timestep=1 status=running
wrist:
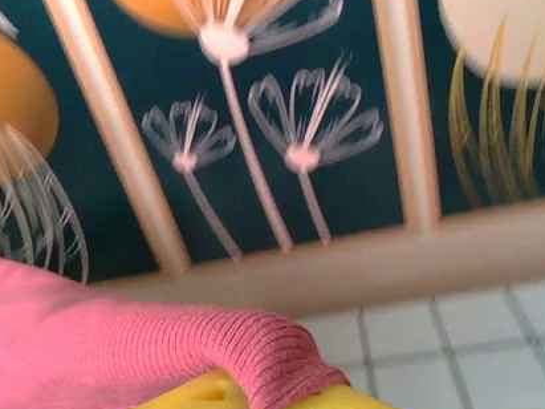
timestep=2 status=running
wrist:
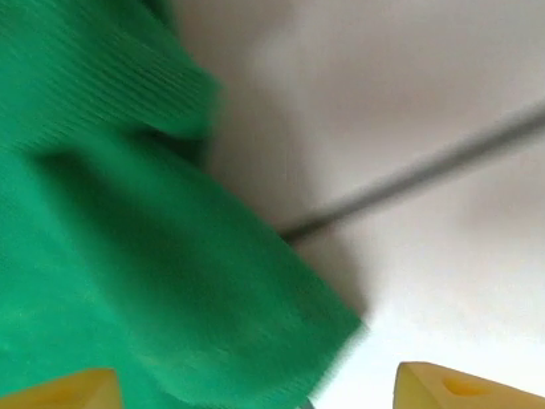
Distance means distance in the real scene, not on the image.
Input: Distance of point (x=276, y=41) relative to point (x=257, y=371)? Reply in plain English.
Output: Going straight from point (x=257, y=371) to point (x=276, y=41) covers 8.3cm.
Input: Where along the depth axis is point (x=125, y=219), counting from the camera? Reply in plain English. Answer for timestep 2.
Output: From where the picture was taken, point (x=125, y=219) is about 12.2cm away.
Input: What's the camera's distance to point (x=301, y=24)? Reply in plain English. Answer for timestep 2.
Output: The distance from the camera to point (x=301, y=24) is 13.2cm.
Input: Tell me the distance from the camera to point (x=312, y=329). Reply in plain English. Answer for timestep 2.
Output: Judging by eye, point (x=312, y=329) is 12.9cm from the camera.
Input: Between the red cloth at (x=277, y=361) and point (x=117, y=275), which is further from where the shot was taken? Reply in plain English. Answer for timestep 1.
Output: Of point (x=117, y=275) and the red cloth at (x=277, y=361), the one with the larger depth is point (x=117, y=275).
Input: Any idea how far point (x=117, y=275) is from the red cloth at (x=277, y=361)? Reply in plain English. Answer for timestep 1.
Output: Going straight from point (x=117, y=275) to the red cloth at (x=277, y=361) covers 71.6cm.
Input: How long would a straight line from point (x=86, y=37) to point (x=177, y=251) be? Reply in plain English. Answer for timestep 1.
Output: The segment joining point (x=86, y=37) and point (x=177, y=251) has a length of 31.0cm.
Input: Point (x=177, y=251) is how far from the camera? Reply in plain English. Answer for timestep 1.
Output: The distance from the camera to point (x=177, y=251) is 74.1cm.
